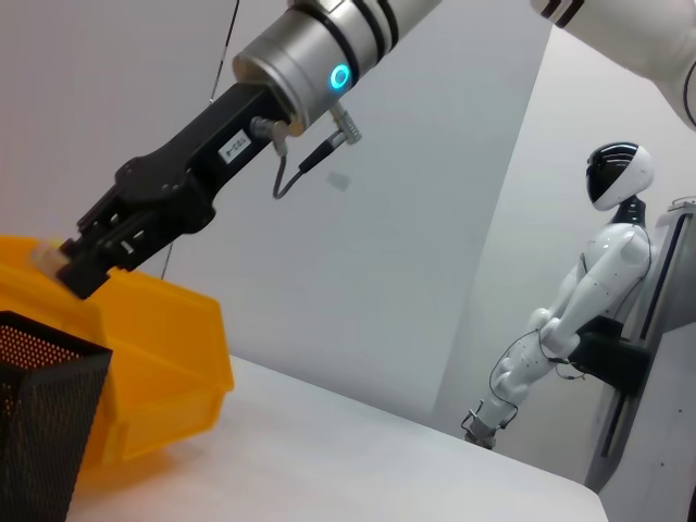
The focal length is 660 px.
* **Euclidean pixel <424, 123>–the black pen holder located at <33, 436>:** 2 feet
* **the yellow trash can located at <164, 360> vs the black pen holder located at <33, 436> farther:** the yellow trash can
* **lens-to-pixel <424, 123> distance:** 3 feet
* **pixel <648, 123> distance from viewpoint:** 8 feet
